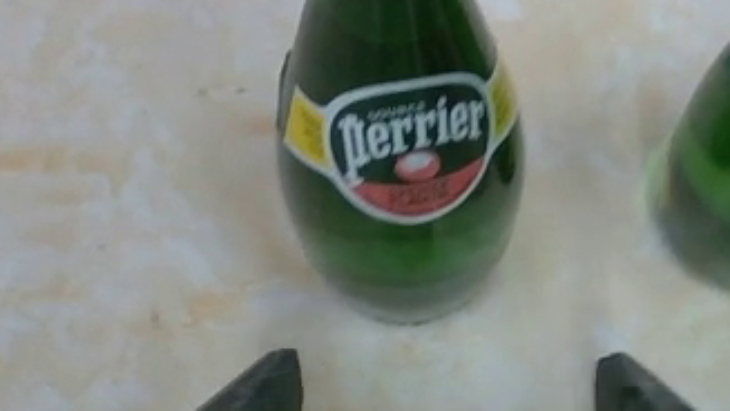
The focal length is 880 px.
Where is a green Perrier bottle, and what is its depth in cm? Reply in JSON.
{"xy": [400, 137], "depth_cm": 18.2}
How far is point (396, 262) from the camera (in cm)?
22.7
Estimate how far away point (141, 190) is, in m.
0.313
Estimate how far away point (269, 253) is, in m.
0.305
